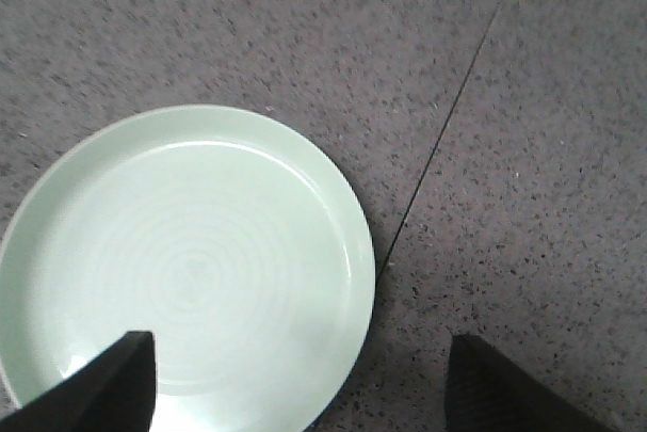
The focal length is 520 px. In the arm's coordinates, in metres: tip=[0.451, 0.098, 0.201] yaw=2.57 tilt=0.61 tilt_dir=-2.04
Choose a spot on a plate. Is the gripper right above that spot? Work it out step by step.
Plate: at (195, 224)
Spot straight below the gripper: (316, 367)
Gap right in the picture ≈ -0.066 m
Gap up in the picture ≈ 0.074 m
Picture right, in the arm's axes = (cos(yaw), sin(yaw)) = (cos(2.57), sin(2.57)) = (-0.841, 0.541)
Picture up, in the arm's axes = (-sin(yaw), cos(yaw)) = (-0.541, -0.841)
Move = gap right × picture right + gap up × picture up = -0.066 × (-0.841, 0.541) + 0.074 × (-0.541, -0.841) = (0.015, -0.098) m
Target = tip + move = (0.451, 0.098) + (0.015, -0.098) = (0.466, 0.000) m
Length of the move = √(0.015² + (-0.098)²) = 0.099 m
Lined up (within 0.02 m)? 0.099 ≥ 0.02, so no
